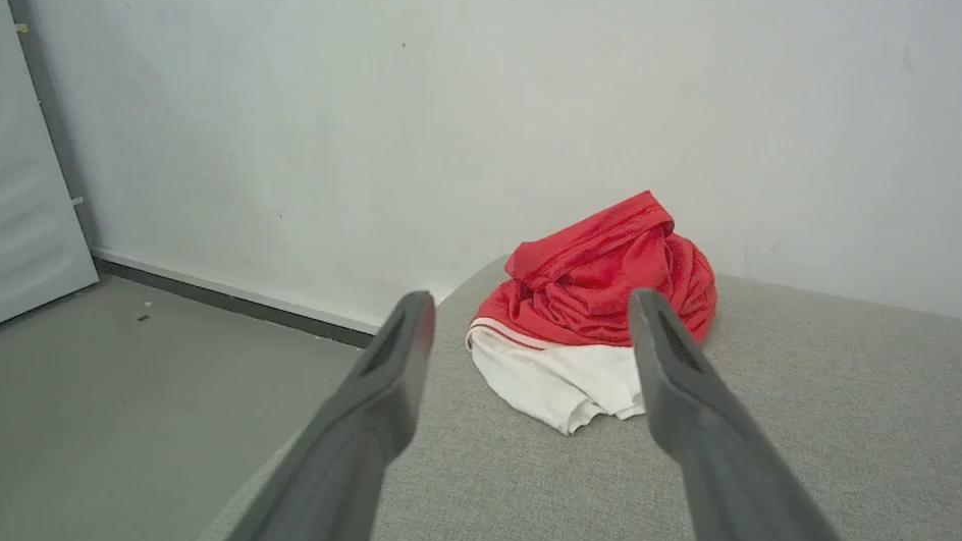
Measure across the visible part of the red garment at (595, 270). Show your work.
True size ≈ 16.0 cm
Edges: (510, 275), (709, 264)
Size in the image = √((709 - 510)² + (275 - 264)²) = 199 px
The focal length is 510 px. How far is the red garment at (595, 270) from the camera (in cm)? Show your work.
Depth = focal length × true size / size in the image = 510 × 16.0 / 199 = 41.0 cm
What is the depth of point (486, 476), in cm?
28.8
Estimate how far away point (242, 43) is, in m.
0.838
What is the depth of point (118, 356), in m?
0.995
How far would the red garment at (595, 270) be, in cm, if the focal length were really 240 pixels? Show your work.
Depth = focal length × true size / size in the image = 240 × 16.0 / 199 = 19.3 cm
